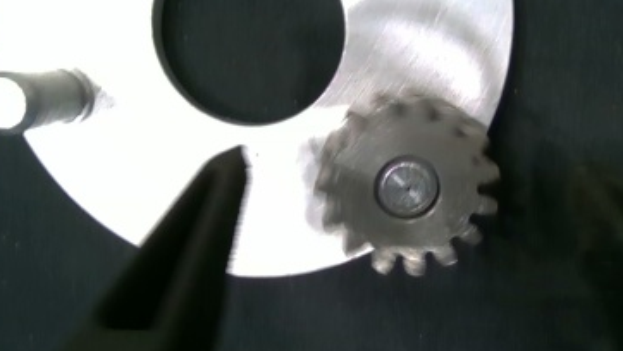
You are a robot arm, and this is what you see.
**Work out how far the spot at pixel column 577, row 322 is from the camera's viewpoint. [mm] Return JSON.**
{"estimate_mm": 165}

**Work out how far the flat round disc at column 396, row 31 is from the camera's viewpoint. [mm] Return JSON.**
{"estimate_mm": 146}

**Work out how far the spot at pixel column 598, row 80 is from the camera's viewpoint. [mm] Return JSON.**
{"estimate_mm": 149}

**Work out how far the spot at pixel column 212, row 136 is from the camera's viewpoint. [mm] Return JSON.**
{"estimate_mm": 156}

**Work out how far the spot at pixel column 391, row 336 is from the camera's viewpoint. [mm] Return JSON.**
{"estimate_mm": 171}

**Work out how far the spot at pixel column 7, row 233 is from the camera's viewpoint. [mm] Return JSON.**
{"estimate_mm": 174}

